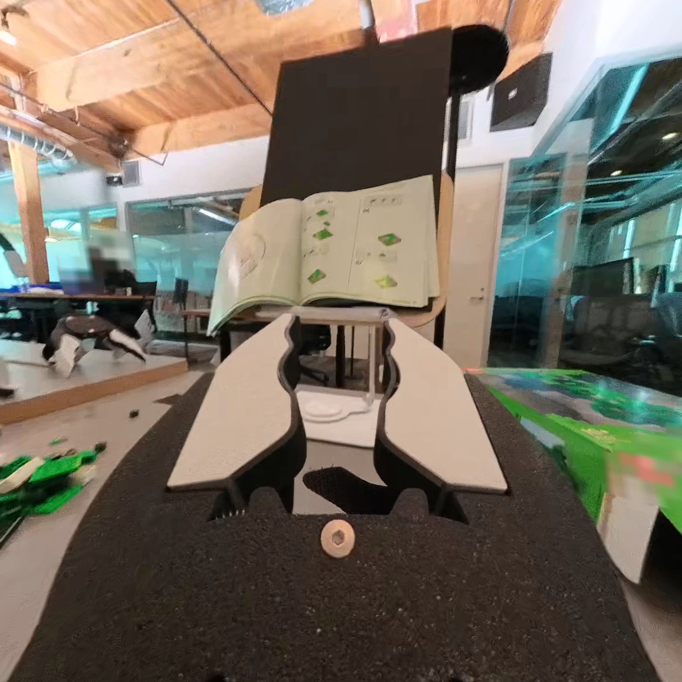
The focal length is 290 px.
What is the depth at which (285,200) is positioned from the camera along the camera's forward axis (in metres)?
0.447

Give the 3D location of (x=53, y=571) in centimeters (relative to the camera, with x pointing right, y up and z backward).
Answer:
(-19.2, -15.4, -19.2)

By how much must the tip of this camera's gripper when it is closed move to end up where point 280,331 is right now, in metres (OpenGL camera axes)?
(-0.024, -0.006, 0.030)

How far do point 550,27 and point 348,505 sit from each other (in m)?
4.477

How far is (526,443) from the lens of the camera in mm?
70

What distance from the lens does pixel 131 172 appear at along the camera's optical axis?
481.8 centimetres

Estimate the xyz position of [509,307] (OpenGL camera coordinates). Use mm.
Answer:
(2056, 404, -3483)

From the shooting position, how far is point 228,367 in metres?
0.094

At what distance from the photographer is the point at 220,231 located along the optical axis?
4.554 m

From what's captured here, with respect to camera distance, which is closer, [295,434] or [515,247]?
[295,434]

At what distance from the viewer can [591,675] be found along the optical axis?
0.037m

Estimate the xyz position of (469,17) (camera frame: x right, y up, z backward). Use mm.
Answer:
(1194, 2999, -2653)

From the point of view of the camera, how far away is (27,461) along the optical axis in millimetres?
295

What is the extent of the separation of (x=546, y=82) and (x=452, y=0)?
43.98 inches

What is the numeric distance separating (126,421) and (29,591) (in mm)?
273

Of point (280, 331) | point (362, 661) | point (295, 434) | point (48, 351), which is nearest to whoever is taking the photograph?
point (362, 661)

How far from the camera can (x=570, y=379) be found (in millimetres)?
407

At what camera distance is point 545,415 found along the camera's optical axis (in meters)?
0.273

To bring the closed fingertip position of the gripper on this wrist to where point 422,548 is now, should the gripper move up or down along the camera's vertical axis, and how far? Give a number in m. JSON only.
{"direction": "down", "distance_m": 0.045}

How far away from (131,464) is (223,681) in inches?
1.79

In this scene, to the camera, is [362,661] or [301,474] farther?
[301,474]

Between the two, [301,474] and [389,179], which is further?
[389,179]

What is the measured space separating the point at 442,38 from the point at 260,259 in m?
0.430

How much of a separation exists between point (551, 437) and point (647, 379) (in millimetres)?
3513

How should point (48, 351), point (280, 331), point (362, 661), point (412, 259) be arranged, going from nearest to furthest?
1. point (362, 661)
2. point (280, 331)
3. point (412, 259)
4. point (48, 351)

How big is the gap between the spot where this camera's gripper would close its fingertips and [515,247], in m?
4.071

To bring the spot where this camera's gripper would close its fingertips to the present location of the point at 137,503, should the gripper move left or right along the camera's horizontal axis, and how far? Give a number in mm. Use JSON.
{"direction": "left", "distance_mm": 41}
